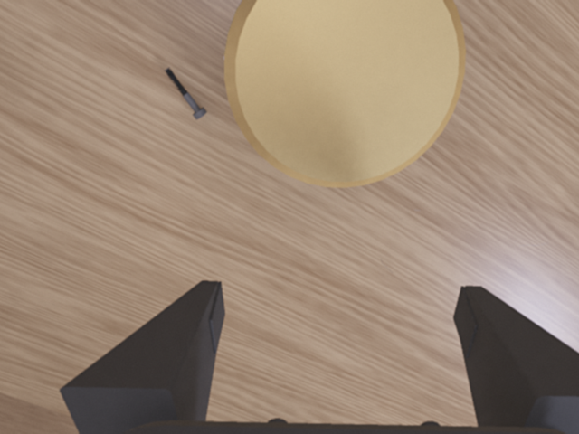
Q: Assess if the can at (344, 83) is at a larger distance from the camera than the bolt at (186, 96). Answer in JSON.
A: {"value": false}
Q: Assess if the spot at pixel (347, 413) is at a larger distance from the camera than the spot at pixel (351, 277). Answer in JSON.
A: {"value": true}
Q: Assess if the spot at pixel (221, 359) is at a larger distance from the camera than the spot at pixel (380, 11). Answer in JSON.
A: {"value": true}
Q: Assess if the spot at pixel (44, 7) is at a larger distance from the camera than the spot at pixel (340, 341). Answer in JSON.
A: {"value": false}
Q: distance camera the spot at pixel (555, 260)
Report lengths in centimeters. Answer in JSON.
A: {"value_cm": 24.1}
